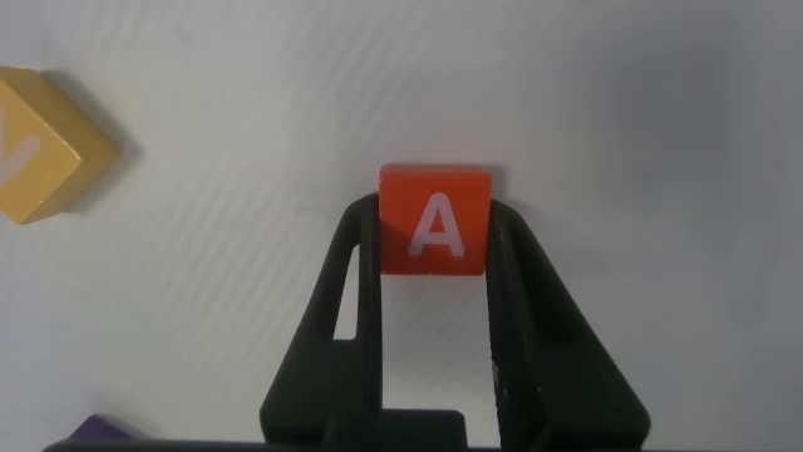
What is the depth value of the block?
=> about 11.2 centimeters
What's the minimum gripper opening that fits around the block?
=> about 3.0 centimeters
